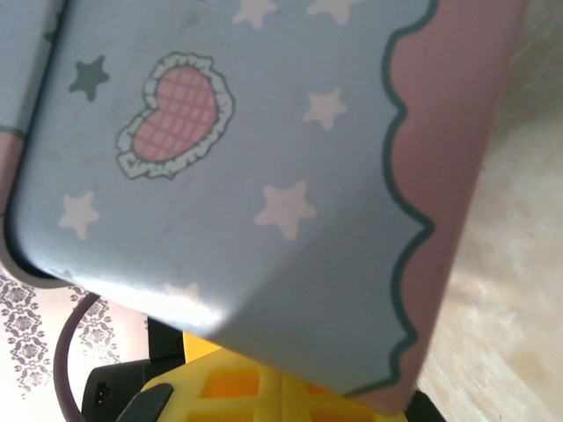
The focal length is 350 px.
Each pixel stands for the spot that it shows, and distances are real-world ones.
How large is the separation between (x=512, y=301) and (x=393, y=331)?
6.36 inches

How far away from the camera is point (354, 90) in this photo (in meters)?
0.04

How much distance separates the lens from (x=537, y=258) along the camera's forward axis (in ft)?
0.49

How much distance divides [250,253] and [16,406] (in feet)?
2.98

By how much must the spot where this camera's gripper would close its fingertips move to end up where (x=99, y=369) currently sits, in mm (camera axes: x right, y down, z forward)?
(-125, 70, 140)

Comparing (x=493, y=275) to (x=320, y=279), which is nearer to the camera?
(x=320, y=279)

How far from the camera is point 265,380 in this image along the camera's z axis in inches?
2.59

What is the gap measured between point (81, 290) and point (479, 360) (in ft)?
2.42

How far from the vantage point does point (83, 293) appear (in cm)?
71.1

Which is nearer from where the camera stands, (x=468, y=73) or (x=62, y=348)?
(x=468, y=73)

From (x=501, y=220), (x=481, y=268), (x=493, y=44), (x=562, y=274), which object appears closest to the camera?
(x=493, y=44)

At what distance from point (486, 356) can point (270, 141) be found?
8.44 inches

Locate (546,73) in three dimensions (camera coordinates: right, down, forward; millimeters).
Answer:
(99, -53, 128)

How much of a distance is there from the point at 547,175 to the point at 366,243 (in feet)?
0.44

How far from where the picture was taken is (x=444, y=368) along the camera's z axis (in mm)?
250

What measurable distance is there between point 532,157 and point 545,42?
0.142 feet

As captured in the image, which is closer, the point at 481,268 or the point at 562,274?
the point at 562,274

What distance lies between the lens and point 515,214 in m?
0.16

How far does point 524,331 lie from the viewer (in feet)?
0.54

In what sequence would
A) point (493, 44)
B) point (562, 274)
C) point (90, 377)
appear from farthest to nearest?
1. point (90, 377)
2. point (562, 274)
3. point (493, 44)

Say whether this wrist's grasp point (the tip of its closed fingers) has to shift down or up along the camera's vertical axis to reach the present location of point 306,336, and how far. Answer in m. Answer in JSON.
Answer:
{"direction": "up", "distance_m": 0.019}

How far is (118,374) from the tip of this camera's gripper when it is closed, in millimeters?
190

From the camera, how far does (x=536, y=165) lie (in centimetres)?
14.0

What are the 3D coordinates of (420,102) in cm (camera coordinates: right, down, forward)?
(1.7, -1.4, 4.3)

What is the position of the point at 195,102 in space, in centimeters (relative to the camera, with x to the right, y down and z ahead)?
(-1.2, -1.6, 4.9)

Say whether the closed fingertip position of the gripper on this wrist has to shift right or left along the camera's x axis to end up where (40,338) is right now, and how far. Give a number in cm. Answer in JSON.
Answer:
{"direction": "left", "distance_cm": 49.0}

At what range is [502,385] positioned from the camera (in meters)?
0.19
